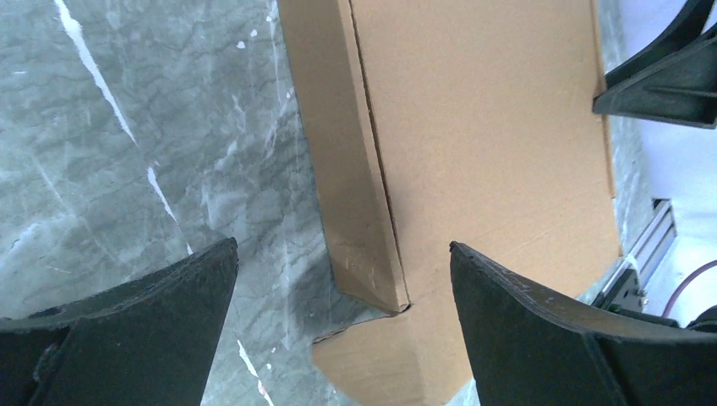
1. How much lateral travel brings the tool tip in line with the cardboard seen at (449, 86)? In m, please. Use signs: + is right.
+0.055
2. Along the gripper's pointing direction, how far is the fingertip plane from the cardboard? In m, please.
0.095
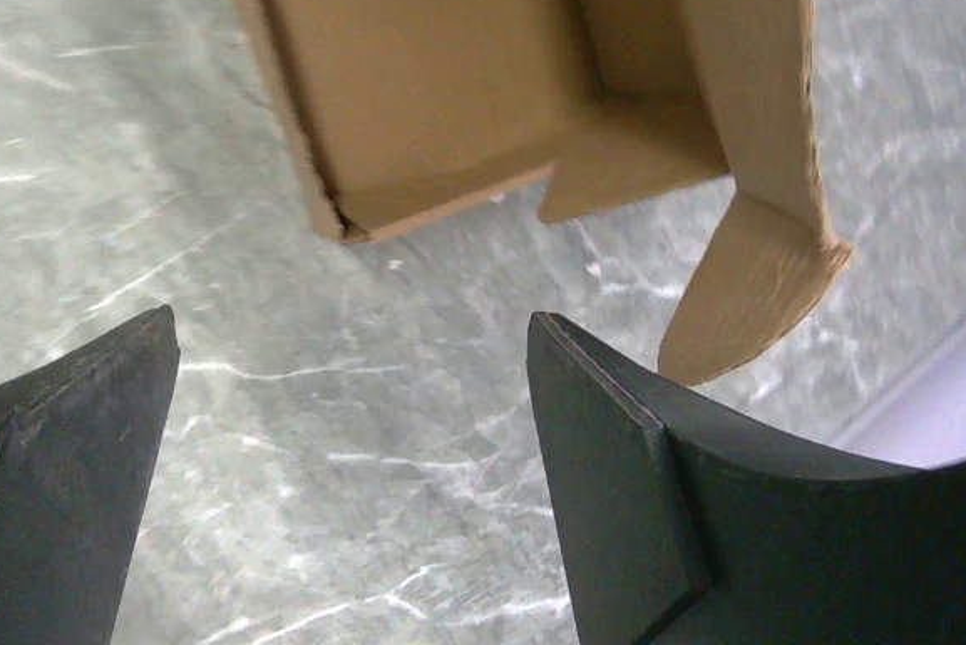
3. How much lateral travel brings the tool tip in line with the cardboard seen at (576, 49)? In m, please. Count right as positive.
+0.111
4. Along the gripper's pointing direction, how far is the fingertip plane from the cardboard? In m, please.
0.251
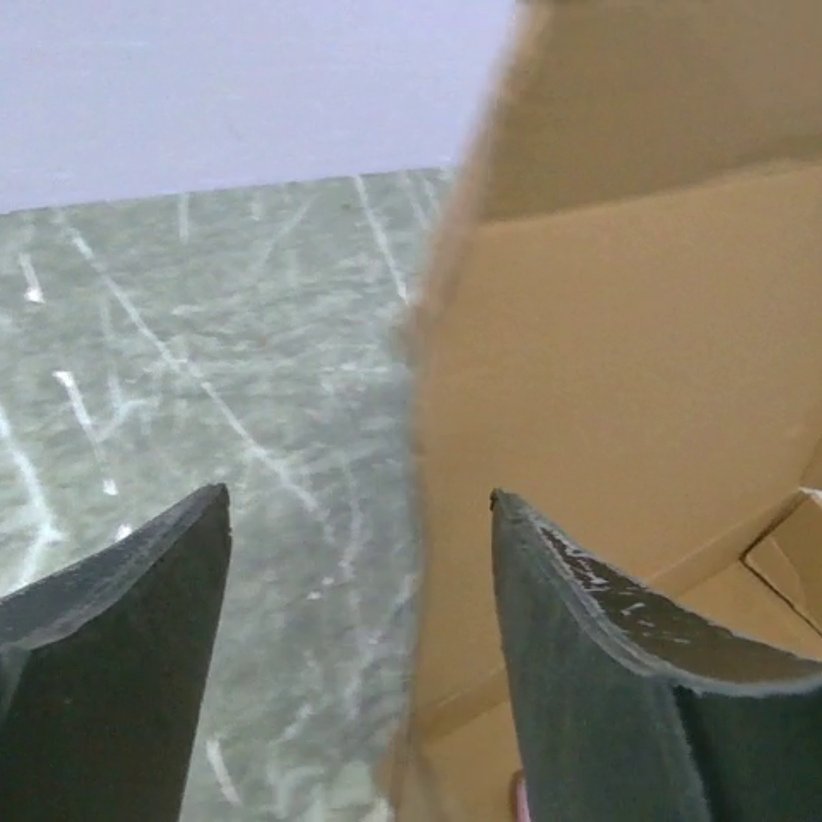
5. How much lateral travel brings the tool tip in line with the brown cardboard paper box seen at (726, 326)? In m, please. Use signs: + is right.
+0.123
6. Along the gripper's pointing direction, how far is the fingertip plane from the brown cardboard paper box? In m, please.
0.107
